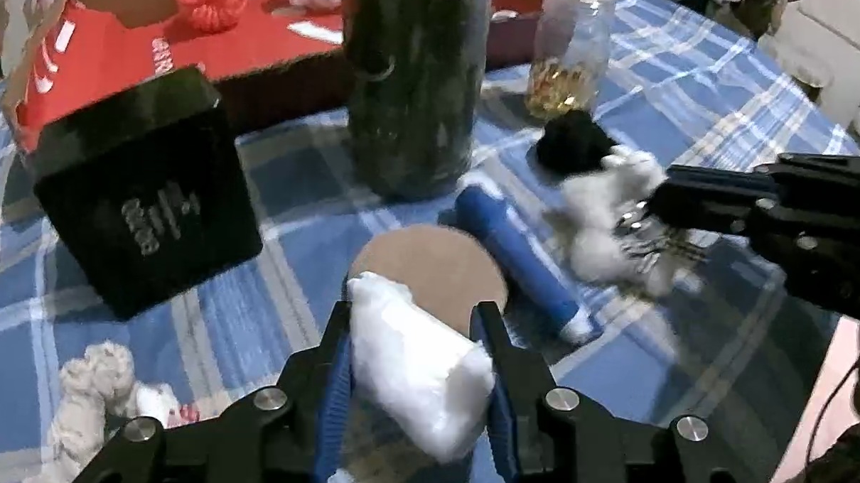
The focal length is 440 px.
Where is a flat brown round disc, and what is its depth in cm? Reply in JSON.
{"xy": [431, 270], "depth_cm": 15.1}
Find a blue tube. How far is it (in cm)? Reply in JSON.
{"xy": [517, 248], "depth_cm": 15.0}
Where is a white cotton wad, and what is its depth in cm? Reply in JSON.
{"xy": [417, 376], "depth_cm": 9.0}
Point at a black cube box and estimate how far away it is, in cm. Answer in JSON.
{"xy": [147, 185], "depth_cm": 11.7}
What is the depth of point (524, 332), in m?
0.143
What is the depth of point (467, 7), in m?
0.139
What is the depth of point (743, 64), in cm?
34.3
